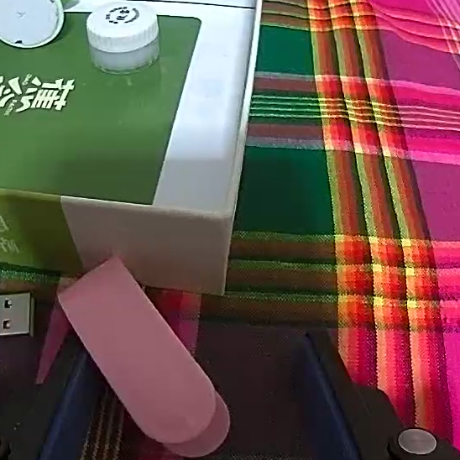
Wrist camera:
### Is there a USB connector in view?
Yes, a metal USB connector is visible at the left edge.

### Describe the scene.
A gripper reaches over a surface covered with a bright plaid cloth, with a smooth, rounded pink item near its jaws. A green and white box stands at the upper left with a small white-capped container on top. Part of a USB connector shows at the left edge.

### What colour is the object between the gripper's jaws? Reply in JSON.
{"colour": "pink"}

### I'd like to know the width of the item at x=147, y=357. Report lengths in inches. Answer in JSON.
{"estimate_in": 0.7}

